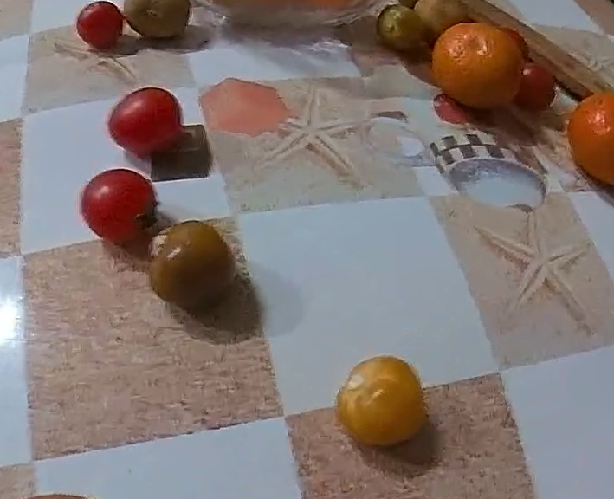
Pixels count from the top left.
Give me the range from the camera to point 503,56. Answer in m.
Roughly 0.195 metres from the viewpoint.
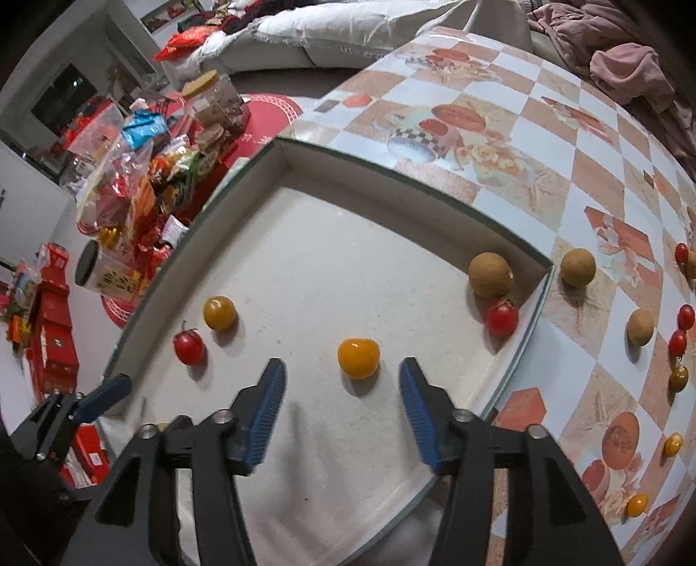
Give me the range from the camera to point 525,192. Answer in m.
Roughly 0.155 metres from the viewpoint.
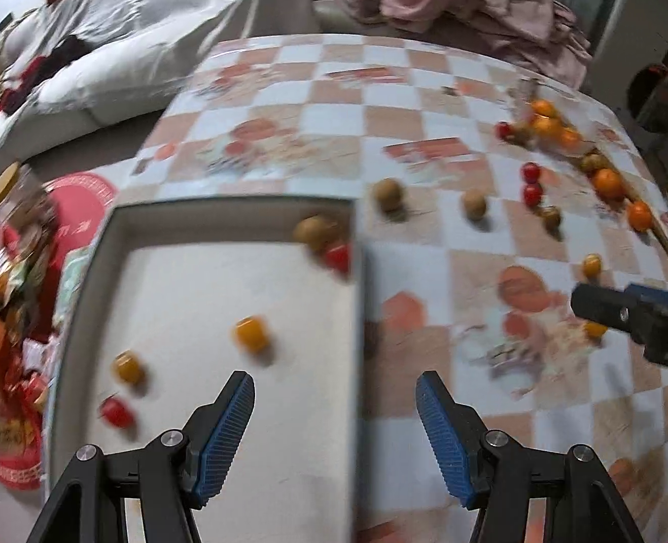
Give me the range from the camera to point 294,387. Answer in m.
Roughly 0.185 metres from the viewpoint.
